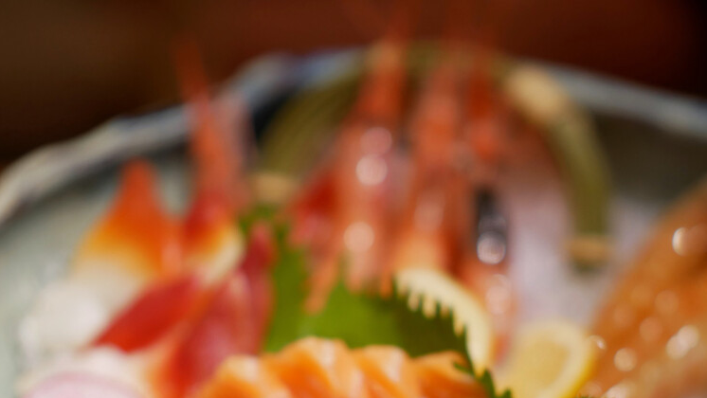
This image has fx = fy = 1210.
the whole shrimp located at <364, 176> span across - 2.2 centimetres
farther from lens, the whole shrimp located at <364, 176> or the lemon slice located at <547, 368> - The whole shrimp
